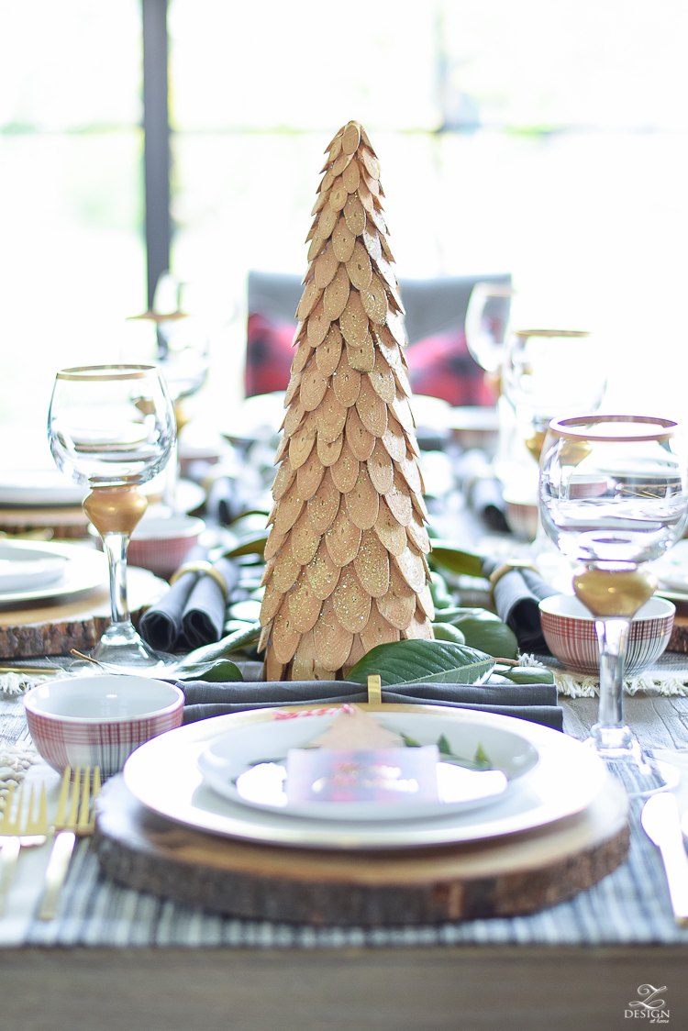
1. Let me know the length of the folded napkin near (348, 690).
It's about 25.3 centimetres long.
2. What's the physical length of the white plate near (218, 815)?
It measures roughly 26.0 centimetres.
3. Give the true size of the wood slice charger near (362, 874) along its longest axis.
26.5 centimetres end to end.
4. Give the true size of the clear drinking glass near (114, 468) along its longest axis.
Somewhere around 23.5 centimetres.
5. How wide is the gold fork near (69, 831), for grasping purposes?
Just about 2.1 centimetres.
